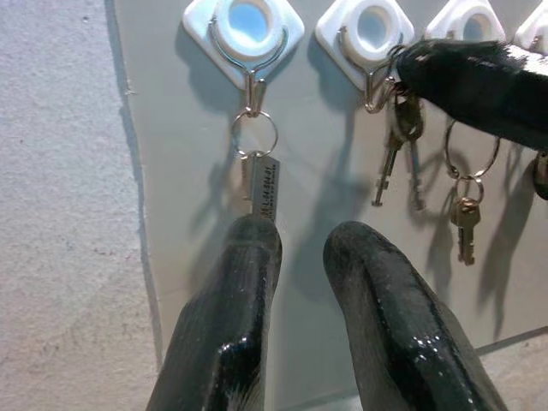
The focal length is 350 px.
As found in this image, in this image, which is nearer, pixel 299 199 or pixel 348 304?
pixel 348 304

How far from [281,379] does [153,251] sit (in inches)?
4.17

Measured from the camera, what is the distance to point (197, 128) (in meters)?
0.15

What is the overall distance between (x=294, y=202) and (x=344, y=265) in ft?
0.30

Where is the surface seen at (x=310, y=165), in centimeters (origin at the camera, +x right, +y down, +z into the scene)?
(1.6, -2.0, 17.6)

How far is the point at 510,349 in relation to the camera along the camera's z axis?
0.859ft

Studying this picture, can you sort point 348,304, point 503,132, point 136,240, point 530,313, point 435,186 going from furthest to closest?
point 530,313 > point 435,186 > point 136,240 > point 503,132 > point 348,304

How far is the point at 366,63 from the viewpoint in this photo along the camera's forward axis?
0.17 meters

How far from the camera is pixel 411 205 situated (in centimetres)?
19.9

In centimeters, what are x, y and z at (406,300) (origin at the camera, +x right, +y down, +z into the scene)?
(2.3, 1.8, 6.4)

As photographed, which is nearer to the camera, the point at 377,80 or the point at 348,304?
the point at 348,304

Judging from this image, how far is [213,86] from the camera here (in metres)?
0.15

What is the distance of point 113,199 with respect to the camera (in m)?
0.15

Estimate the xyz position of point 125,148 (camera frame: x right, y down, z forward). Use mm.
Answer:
(-67, -25, 150)

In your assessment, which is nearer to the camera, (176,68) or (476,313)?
(176,68)

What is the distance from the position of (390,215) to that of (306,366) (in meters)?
0.10

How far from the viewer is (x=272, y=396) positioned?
200 mm

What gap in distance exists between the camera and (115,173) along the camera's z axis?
15.1 cm

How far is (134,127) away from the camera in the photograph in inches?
5.87

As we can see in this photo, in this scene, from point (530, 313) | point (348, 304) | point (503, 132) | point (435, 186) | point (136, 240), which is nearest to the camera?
point (348, 304)

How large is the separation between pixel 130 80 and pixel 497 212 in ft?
0.74

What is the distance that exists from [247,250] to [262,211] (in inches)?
3.47

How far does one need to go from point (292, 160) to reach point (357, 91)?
0.05 meters
